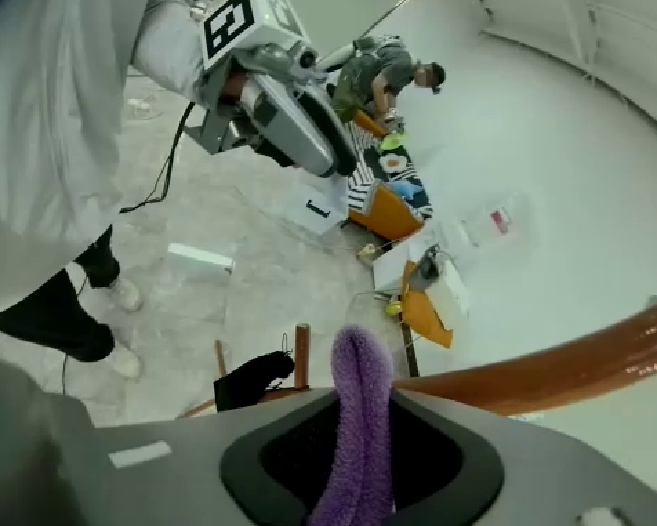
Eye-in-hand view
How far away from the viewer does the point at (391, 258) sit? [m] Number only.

1.65

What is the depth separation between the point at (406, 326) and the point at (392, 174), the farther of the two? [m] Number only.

0.45

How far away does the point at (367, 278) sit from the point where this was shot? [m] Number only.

1.70

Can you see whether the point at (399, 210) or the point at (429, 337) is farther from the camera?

point at (399, 210)

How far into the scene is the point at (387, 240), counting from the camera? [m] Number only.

1.99

